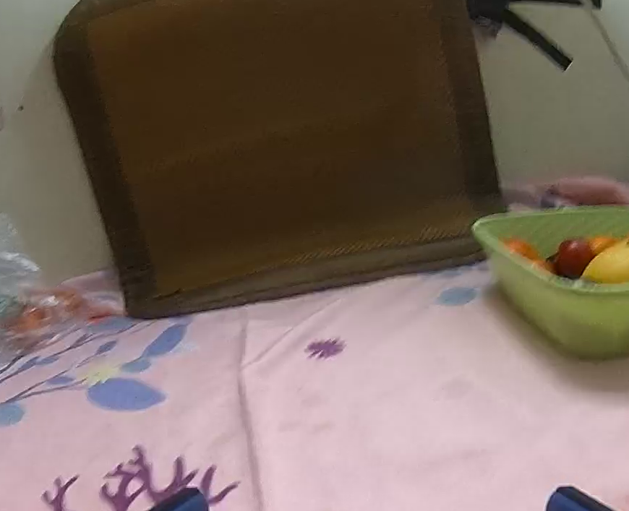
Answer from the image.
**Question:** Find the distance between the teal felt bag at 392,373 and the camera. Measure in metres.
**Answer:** not in this picture

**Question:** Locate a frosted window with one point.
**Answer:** frosted window not found

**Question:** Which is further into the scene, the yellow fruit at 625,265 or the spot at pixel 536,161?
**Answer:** the spot at pixel 536,161

